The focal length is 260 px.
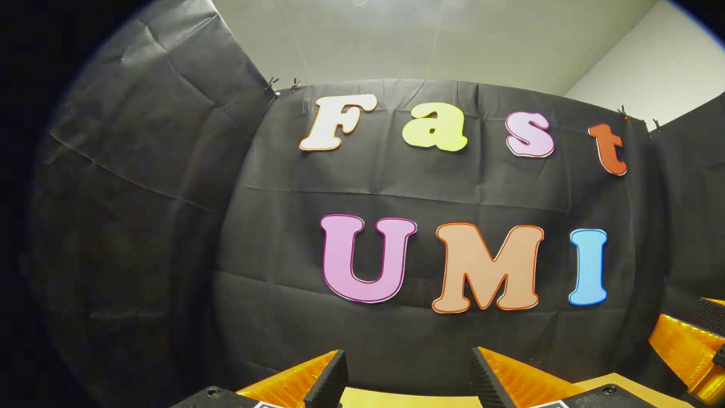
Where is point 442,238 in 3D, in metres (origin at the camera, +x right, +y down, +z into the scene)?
(0.224, 0.109, 0.682)

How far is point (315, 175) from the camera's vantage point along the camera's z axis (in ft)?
3.01

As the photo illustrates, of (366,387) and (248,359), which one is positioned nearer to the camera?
(366,387)

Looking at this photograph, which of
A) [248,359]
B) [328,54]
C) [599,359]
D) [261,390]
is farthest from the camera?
[328,54]

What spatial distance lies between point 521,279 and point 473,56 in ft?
6.50

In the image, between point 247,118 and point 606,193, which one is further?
point 247,118

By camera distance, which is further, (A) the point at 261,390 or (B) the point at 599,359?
(B) the point at 599,359

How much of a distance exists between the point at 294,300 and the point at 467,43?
7.159 feet

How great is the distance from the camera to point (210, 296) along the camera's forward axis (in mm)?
789

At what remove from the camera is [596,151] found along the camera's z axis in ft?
1.98

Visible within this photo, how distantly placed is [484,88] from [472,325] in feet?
3.29

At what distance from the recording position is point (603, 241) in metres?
0.51

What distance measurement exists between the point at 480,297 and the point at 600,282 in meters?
0.40

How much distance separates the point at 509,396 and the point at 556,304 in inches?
28.32

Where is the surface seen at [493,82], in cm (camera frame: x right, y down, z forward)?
(108.3, -127.9, 181.7)

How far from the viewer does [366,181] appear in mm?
848

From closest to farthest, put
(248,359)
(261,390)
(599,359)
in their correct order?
(261,390)
(599,359)
(248,359)

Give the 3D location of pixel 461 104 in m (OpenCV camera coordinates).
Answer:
(0.357, -0.444, 0.862)

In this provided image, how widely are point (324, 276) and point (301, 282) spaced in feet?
0.28

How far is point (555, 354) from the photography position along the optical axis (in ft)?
1.56

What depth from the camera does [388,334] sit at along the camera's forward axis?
2.108ft

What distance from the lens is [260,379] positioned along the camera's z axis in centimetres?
64.2

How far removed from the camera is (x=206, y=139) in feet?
2.51
